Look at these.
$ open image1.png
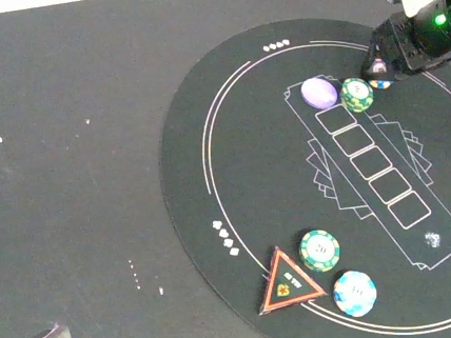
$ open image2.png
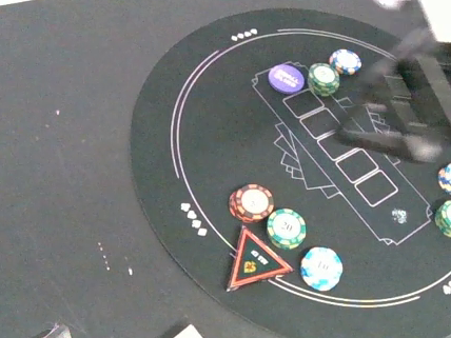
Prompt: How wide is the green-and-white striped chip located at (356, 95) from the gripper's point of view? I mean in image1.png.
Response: 4.1 centimeters.

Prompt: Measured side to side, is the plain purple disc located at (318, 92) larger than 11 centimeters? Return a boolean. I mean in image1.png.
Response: False

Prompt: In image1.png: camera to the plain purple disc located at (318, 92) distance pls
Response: 51.9 centimeters.

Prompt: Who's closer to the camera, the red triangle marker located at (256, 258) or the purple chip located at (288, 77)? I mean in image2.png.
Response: The red triangle marker.

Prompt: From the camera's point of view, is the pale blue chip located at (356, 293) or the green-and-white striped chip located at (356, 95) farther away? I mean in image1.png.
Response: The green-and-white striped chip.

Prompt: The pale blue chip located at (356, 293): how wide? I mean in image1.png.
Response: 4.3 centimeters.

